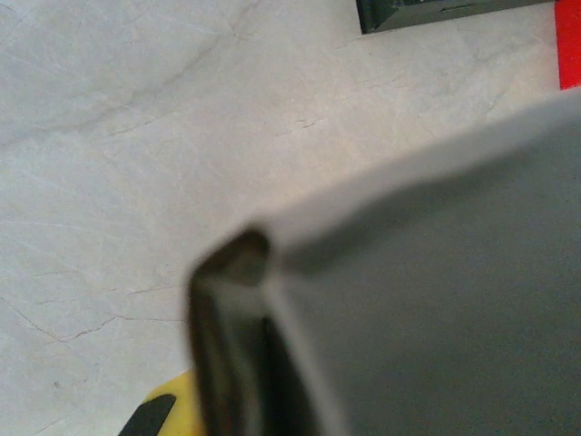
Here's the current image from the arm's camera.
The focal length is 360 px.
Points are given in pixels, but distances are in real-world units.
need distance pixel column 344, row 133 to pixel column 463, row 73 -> About 10.1 centimetres apart.
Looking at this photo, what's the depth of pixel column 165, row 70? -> Its depth is about 21.1 centimetres.
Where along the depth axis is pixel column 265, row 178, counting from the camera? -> About 23.3 centimetres.
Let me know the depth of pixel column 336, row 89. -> About 23.5 centimetres from the camera.
